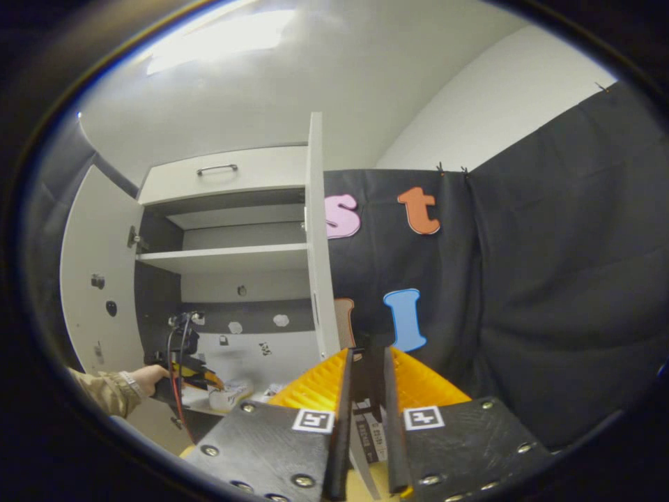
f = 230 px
How far away does the spot at (x=387, y=239) sit from the point where this was shot?
992 mm
How much distance lies between the spot at (x=397, y=331) and the spot at (x=353, y=107), point to point?
2140 mm
Could you tell me how far apart the spot at (x=397, y=102) and the spot at (x=384, y=322) really are?
2145 mm
